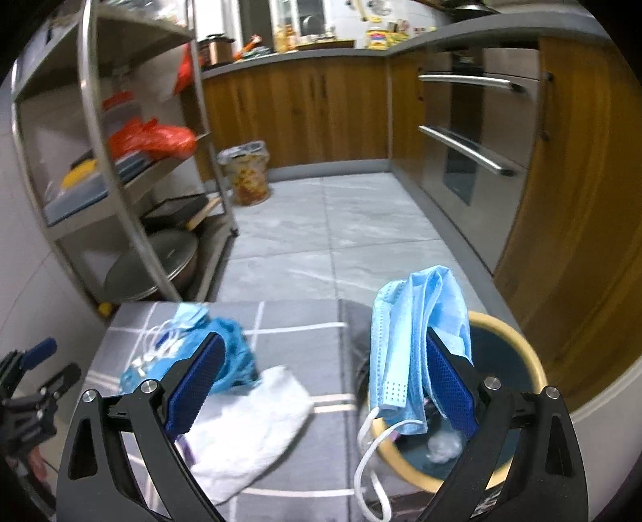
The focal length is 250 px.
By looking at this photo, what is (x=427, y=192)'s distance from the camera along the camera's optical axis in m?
0.974

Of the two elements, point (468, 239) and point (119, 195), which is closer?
point (119, 195)

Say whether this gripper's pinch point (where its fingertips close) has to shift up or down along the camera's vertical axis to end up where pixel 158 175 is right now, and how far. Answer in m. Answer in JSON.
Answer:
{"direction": "up", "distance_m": 0.244}

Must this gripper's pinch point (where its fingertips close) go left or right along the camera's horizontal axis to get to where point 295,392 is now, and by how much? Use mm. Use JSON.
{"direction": "left", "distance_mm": 32}

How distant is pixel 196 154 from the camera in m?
1.326

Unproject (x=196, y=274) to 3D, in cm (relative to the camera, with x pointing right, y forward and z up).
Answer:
(-38.2, 69.2, -3.0)

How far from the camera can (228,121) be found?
1214 millimetres

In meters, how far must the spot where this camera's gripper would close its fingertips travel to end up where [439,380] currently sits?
0.067

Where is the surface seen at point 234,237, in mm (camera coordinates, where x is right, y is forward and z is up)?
(-383, 1047, 119)

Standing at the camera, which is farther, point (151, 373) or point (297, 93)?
point (297, 93)

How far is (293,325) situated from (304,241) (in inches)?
24.21

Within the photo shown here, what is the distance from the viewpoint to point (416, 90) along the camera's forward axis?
81.3cm

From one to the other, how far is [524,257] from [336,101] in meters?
1.242

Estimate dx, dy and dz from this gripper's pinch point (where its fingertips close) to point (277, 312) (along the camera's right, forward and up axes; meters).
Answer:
(-0.073, 0.276, -0.045)

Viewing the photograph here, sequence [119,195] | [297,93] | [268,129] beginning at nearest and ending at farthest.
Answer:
[119,195], [297,93], [268,129]

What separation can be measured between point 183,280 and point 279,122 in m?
1.102

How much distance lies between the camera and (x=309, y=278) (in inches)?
31.81

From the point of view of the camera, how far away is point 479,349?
0.325m

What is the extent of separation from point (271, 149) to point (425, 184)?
0.909m

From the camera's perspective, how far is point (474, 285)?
69.0 centimetres

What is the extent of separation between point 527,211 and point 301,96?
1254 mm

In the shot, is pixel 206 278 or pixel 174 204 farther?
pixel 174 204

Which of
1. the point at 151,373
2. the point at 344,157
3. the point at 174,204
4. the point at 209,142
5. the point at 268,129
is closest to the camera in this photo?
the point at 151,373

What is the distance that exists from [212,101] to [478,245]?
1511 millimetres

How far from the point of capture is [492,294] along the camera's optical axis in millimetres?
582

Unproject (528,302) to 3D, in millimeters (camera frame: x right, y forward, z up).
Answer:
(483, 417, -88)

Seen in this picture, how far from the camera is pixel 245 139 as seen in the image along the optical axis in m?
1.297
